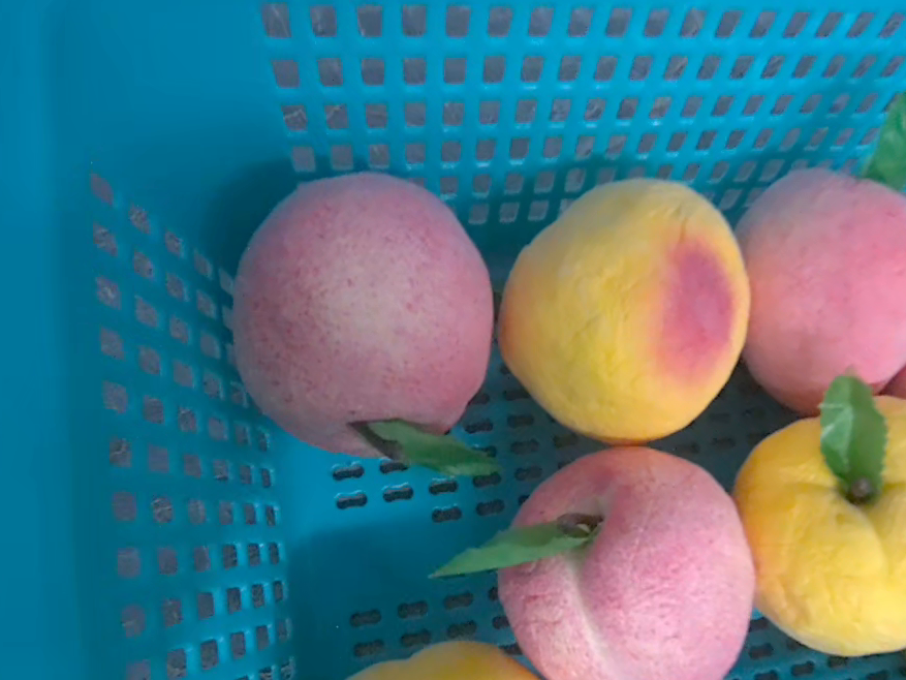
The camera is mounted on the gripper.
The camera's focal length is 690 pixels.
If the picture were mirrored vertically, on which side of the pink peach at (361, 285) would the yellow peach at (629, 285) show up, left or right? right
Name the side of the yellow peach at (629, 285) where the pink peach at (361, 285) is, left or right. left
